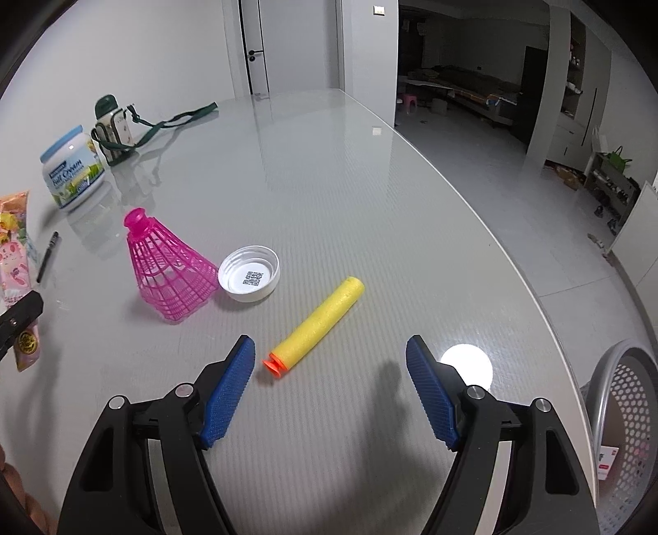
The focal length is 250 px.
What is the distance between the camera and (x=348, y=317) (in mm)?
145

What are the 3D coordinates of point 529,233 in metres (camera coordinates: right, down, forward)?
(1.364, -0.328, 1.306)

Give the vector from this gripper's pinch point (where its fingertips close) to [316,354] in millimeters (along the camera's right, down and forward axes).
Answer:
(-8, 3, 2)

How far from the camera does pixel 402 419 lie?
4.20 inches

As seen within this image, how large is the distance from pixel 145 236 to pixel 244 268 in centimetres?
7.1

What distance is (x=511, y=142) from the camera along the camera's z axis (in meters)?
2.547

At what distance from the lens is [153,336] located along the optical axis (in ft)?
0.452

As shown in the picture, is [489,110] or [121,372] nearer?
[121,372]

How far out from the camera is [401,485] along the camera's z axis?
0.085 meters

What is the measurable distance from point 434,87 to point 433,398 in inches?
207.50

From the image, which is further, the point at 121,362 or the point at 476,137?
the point at 476,137

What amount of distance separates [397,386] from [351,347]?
0.108 feet

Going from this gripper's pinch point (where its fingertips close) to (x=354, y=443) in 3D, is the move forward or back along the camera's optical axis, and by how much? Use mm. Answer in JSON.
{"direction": "back", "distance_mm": 28}

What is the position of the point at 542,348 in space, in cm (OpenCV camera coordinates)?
(14.2, 4.5, 12.0)

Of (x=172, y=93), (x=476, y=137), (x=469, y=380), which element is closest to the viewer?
(x=469, y=380)

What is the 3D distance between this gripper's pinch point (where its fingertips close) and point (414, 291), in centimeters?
6.5

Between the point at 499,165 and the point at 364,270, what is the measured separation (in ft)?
8.979

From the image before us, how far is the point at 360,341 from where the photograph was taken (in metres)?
0.135

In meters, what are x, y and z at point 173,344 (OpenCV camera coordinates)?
(-0.099, 0.040, 0.135)

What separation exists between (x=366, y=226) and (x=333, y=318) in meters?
0.093

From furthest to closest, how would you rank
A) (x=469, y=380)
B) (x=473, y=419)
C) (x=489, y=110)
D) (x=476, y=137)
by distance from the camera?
(x=489, y=110)
(x=476, y=137)
(x=469, y=380)
(x=473, y=419)

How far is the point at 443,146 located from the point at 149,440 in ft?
9.195

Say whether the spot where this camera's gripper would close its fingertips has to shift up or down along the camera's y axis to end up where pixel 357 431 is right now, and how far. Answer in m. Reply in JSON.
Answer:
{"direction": "down", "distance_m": 0.035}

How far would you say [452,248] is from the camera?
0.177 meters

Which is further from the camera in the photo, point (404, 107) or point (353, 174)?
point (404, 107)

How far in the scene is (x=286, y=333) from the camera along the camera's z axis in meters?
0.139

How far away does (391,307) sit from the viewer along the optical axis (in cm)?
14.8
